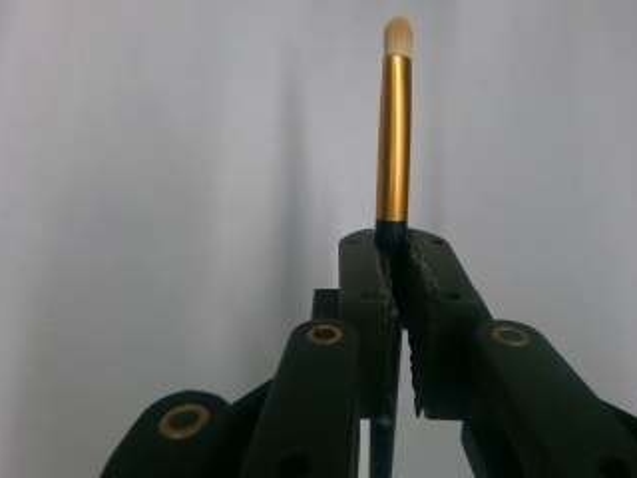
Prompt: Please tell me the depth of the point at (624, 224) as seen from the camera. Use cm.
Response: Somewhere near 16.2 cm.

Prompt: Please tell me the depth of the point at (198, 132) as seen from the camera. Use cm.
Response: Somewhere near 16.3 cm.

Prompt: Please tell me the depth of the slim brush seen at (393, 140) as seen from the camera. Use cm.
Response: Somewhere near 8.6 cm.

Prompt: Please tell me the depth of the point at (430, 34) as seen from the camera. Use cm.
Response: Somewhere near 17.2 cm.

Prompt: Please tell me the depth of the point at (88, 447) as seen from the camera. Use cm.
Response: Somewhere near 14.5 cm.

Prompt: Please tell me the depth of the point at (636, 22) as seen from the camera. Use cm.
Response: Somewhere near 17.6 cm.

